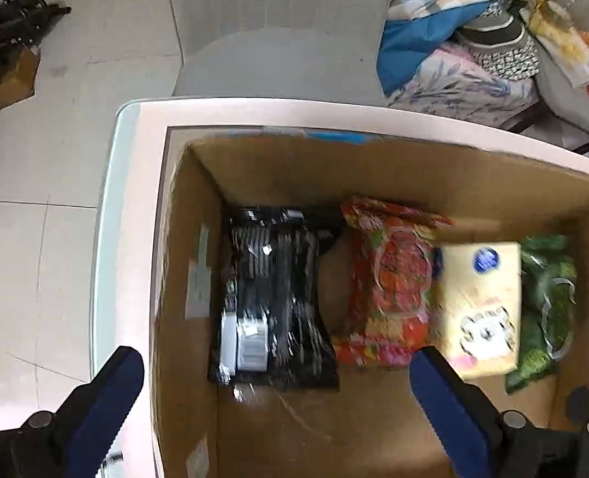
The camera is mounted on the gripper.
Operator: Need the farther of the point at 378,136 and the point at 130,60 from the camera.
Robot: The point at 130,60
Operator: The point at 76,97 and the point at 191,118: which is further from the camera?
Robot: The point at 76,97
Operator: depth from camera for the point at 53,330
Report lengths in inches.
Robot: 34.6 inches
Operator: What depth does the camera see the point at 288,22 at? Report lengths in inches.
Robot: 20.9 inches
Operator: Please compute the straight-line distance between the point at 191,118 and the point at 254,207. Report lengths in inches.
Robot: 3.8 inches
Operator: What distance separates the point at 254,207 from the camera? Report lengths in inches.
Robot: 9.0 inches
